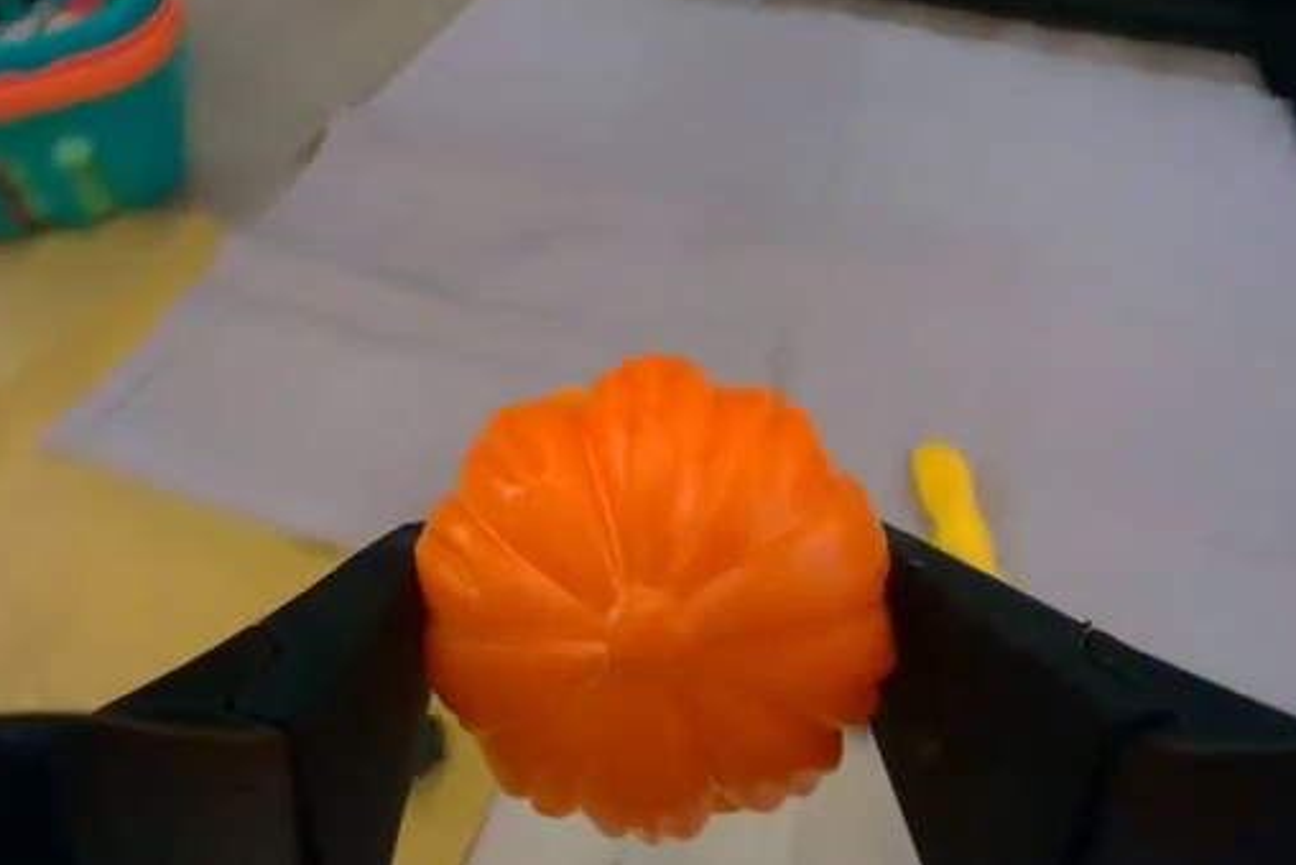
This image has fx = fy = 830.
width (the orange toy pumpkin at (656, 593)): 4.7cm.
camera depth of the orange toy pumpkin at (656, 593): 7.4cm.
